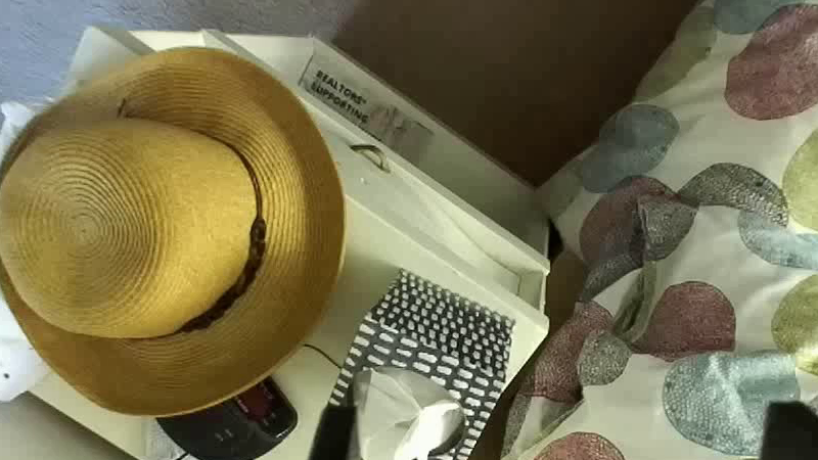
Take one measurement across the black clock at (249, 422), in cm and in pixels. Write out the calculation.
Actual size ≈ 11.6 cm
Edge pixels: (181, 448), (293, 407)
Apparent size = √((293 - 181)² + (448 - 407)²) = 119 px
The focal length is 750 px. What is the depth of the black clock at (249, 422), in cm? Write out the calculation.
Depth = focal length · actual size / apparent size = 750 · 11.6 / 119 = 73.1 cm
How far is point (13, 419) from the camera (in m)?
0.754
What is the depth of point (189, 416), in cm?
69.5
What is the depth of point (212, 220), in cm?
54.2
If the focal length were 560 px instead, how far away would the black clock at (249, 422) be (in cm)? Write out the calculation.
Depth = focal length · actual size / apparent size = 560 · 11.6 / 119 = 54.6 cm
